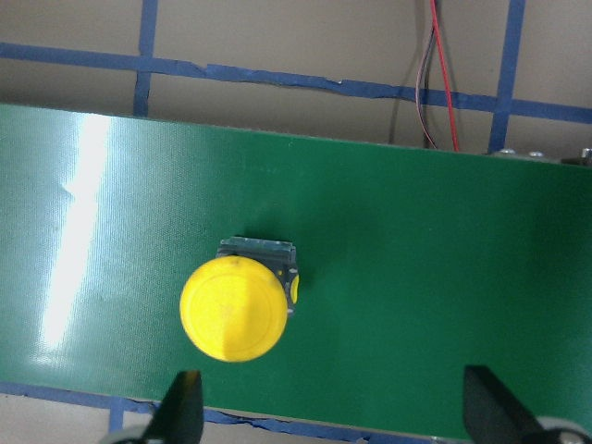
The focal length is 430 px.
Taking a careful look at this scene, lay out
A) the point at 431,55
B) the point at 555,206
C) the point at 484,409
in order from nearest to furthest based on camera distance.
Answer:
the point at 484,409 → the point at 555,206 → the point at 431,55

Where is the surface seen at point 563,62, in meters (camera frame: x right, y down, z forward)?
(0.171, -0.103, 0.275)

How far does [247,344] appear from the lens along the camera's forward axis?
157 mm

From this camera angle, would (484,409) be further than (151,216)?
No

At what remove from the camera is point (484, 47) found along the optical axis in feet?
0.904

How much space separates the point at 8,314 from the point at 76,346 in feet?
0.132

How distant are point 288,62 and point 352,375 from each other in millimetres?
196

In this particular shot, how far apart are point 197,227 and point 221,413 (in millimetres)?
162

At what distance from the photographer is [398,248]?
8.63 inches

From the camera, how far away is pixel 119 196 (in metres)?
0.222

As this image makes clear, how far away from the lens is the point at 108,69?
287mm

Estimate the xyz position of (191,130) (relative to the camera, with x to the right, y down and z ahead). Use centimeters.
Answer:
(-5.4, -4.6, 21.7)

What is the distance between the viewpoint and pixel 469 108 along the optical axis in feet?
0.918

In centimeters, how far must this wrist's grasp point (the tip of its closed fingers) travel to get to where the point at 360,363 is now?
6.9

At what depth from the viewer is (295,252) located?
0.716ft

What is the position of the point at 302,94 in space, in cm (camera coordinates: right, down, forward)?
(0.3, -8.4, 28.3)

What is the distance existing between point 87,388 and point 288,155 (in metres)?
0.165

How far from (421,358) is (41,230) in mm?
209

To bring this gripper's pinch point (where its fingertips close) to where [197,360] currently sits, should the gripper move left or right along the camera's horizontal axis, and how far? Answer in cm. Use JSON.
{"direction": "left", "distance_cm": 6.5}

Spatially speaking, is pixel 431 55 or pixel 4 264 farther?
pixel 431 55

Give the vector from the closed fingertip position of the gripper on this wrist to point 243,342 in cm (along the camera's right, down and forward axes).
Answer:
(-3.1, -1.4, -0.3)

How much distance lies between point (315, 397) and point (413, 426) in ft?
0.176

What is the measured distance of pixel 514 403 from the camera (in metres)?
0.118

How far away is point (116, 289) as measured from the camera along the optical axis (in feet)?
0.742

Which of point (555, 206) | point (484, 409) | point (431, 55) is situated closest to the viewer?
point (484, 409)

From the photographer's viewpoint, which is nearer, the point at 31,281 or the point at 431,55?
the point at 31,281

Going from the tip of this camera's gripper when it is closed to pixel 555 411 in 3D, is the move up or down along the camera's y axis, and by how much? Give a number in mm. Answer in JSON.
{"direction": "down", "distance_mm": 41}
